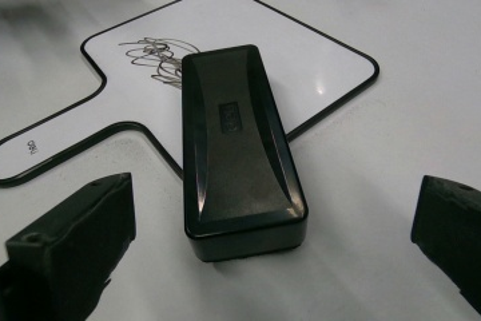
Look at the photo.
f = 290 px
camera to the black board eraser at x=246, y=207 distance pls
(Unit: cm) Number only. 11.7
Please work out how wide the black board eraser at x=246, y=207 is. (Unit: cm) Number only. 4.8
